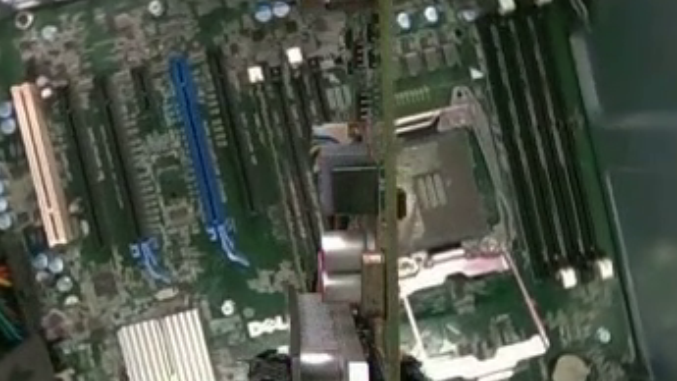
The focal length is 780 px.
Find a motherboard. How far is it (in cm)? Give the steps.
Location: (165, 126)
Endpoints: (33, 278), (583, 121)
Apparent size = √((583 − 33)² + (278 − 121)²) = 572 px
True size ≈ 30.5 cm
Depth = focal length × true size / apparent size = 780 × 30.5 / 572 = 41.6 cm
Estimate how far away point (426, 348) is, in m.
0.415
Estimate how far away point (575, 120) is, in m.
0.417
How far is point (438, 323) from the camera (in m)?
0.416
